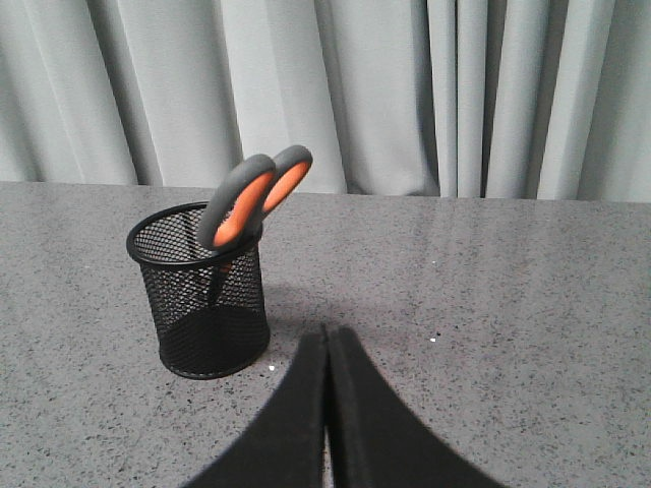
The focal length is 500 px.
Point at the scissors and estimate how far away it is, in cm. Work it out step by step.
Location: (260, 182)
Opposite edges: (207, 248), (289, 147)
Apparent size = √((289 − 207)² + (248 − 147)²) = 130 px
Real size ≈ 7.2 cm
Depth = focal length × real size ÷ apparent size = 500 × 7.2 ÷ 130 = 27.7 cm
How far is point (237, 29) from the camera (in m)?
0.554
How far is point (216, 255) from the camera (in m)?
0.297
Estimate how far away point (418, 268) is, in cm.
45.0
